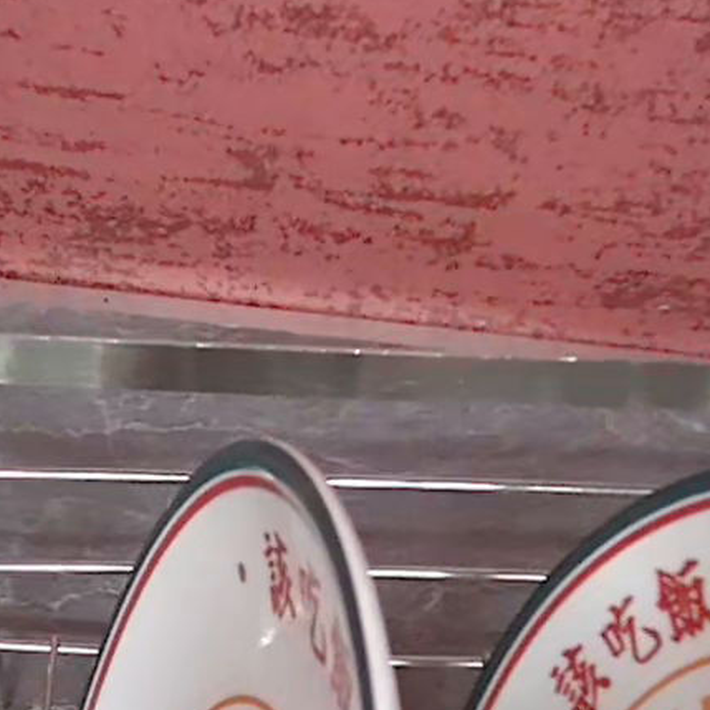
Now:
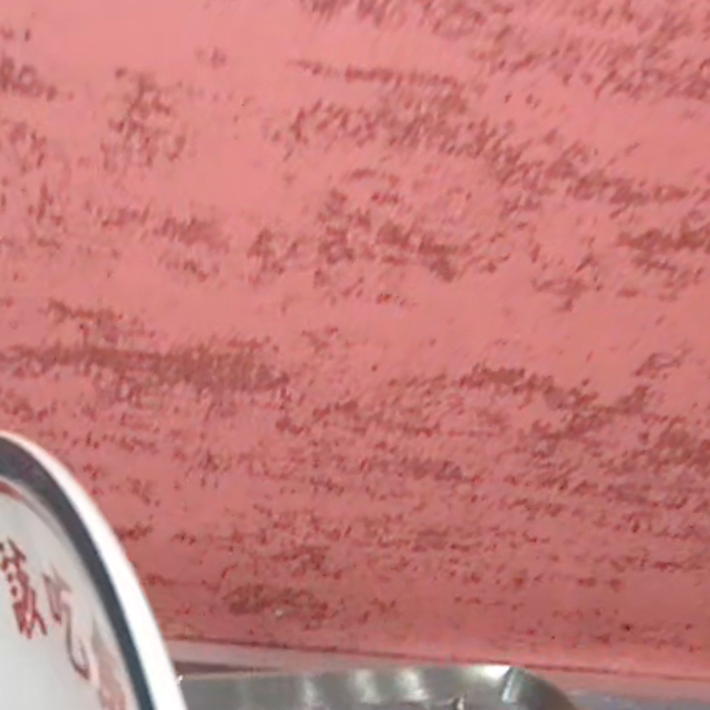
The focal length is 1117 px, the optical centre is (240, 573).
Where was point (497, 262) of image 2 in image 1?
out of view
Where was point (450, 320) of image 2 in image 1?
out of view
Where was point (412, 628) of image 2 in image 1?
out of view
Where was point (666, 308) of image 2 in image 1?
out of view
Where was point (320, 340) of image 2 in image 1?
out of view
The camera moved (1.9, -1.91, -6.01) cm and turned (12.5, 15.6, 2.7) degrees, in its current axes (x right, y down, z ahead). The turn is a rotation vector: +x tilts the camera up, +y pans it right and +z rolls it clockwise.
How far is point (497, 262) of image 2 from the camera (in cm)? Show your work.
Same point in image 1: out of view, so can't triangulate
Depth by eye ~ 42.4 cm
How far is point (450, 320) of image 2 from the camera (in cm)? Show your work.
Same point in image 1: out of view, so can't triangulate
Depth by eye ~ 43.8 cm
